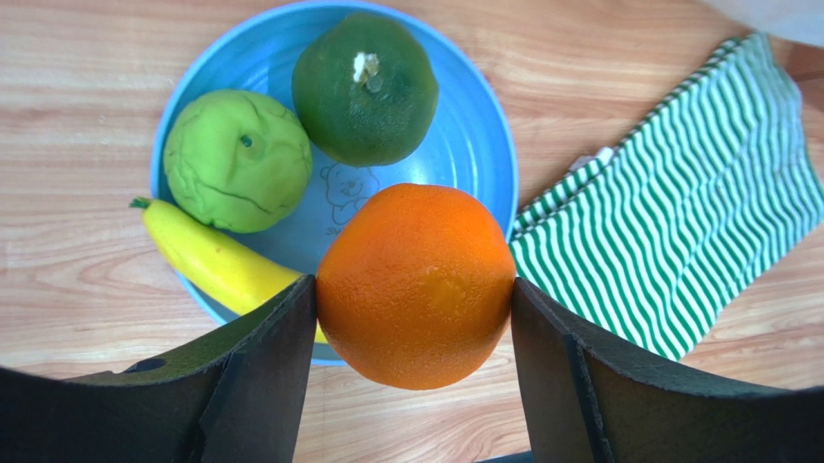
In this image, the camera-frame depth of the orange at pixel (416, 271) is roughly 12.3 centimeters.
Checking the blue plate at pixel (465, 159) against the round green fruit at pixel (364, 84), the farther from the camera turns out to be the blue plate.
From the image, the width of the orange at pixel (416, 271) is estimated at 6.3 centimeters.
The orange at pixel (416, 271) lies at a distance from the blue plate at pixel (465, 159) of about 15.8 centimeters.
